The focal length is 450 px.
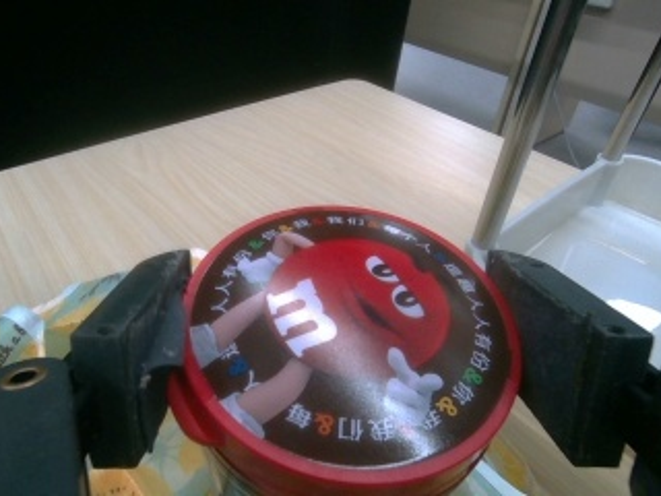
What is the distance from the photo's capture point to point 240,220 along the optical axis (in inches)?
14.46

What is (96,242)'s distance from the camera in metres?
0.332

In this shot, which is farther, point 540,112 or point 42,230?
point 42,230

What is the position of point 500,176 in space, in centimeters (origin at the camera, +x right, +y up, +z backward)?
(7.9, 3.3, -21.5)

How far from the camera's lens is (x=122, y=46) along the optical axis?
0.827 m

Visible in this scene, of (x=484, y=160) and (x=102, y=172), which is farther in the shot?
(x=484, y=160)

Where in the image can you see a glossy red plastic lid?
[345, 335]

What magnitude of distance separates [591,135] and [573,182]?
1.923m

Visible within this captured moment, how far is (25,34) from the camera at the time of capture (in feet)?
2.218

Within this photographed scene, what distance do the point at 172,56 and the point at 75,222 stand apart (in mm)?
716

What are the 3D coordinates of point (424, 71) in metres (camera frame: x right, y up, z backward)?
(0.459, 0.871, -2.249)

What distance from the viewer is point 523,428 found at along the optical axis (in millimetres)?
253

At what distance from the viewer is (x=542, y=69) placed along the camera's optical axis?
0.183 m

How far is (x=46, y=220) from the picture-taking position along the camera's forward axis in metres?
0.348

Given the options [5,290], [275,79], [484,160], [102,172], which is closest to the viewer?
[5,290]

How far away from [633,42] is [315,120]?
49.07 inches

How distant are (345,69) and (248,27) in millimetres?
414

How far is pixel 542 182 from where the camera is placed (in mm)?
454
